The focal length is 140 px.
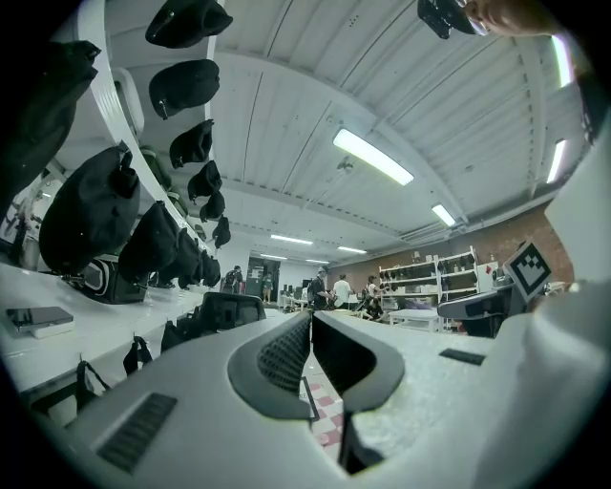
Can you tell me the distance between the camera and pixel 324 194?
103.47 inches

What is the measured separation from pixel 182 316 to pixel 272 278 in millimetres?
4094

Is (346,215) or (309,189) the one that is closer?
(309,189)

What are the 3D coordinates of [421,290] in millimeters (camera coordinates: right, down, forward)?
(3134, 1363, 3272)

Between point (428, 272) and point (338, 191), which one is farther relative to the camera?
point (428, 272)

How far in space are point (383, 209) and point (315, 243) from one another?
2267 millimetres

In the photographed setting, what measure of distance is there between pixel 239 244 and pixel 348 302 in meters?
3.572

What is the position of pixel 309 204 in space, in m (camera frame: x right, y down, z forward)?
(0.036, -0.738, 2.832)

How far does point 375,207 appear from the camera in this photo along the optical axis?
2.896 meters

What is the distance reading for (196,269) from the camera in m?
0.669

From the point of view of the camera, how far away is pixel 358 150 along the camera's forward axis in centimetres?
128.7

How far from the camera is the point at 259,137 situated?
1525 millimetres

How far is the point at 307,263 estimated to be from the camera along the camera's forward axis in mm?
4993

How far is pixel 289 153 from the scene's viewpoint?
1780 mm

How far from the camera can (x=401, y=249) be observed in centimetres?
420.4

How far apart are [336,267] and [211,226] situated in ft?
14.475

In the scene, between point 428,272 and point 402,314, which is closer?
point 402,314

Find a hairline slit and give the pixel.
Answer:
(312, 322)
